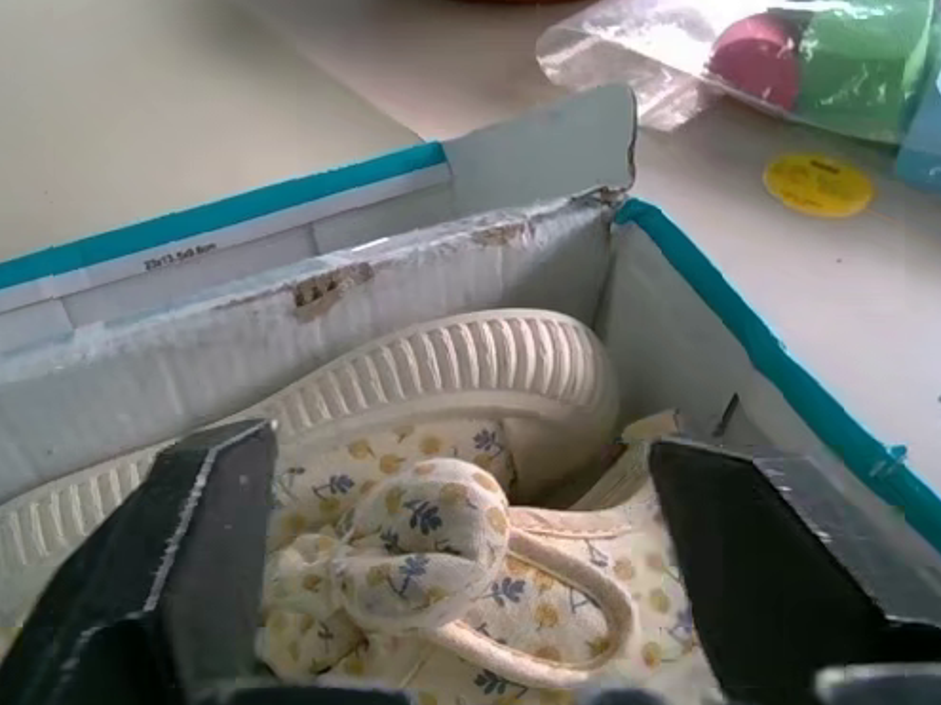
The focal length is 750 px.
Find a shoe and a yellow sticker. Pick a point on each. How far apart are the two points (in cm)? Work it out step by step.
Shoe: at (504, 390), depth ~ 17.2 cm
Yellow sticker: at (825, 187), depth ~ 32.0 cm
Gap across the image ~ 18.3 cm
Depth gap = 32.0 - 17.2 = 14.8 cm
Total distance = sqrt(gap across the image**2 + depth gap**2) = sqrt(18.3**2 + 14.8**2) = 23.5 cm
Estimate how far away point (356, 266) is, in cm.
17.2
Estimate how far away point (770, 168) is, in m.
0.327
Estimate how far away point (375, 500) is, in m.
0.150
